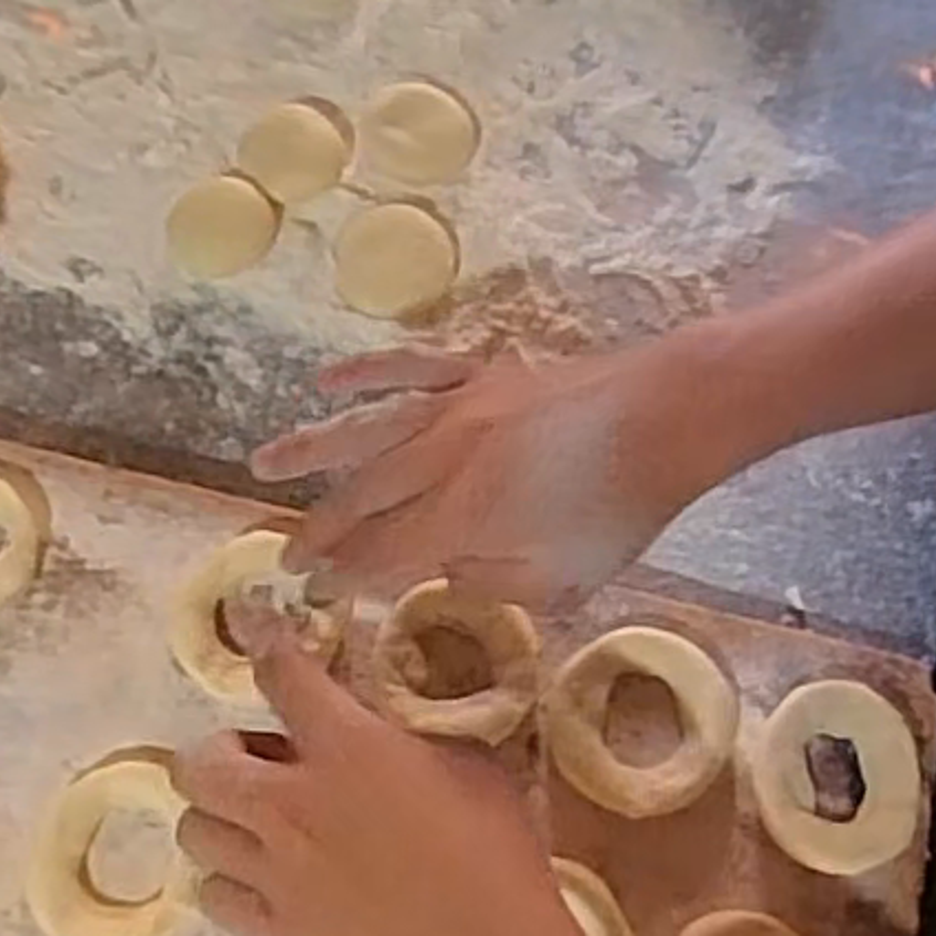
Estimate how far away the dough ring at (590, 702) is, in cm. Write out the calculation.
Edges: (539, 714), (738, 714)
Real size ≈ 7.7 cm
Size in pixels = 738 - 539 = 199 px
Focal length ≈ 1270 px
Distance from the camera = focal length · real size / size in pixels = 1270 · 7.7 / 199 = 49.1 cm
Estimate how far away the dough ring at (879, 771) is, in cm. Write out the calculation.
Edges: (838, 679), (838, 876)
Real size ≈ 7.4 cm
Size in pixels = 876 - 679 = 197 px
Distance from the camera = focal length · real size / size in pixels = 1270 · 7.4 / 197 = 47.7 cm
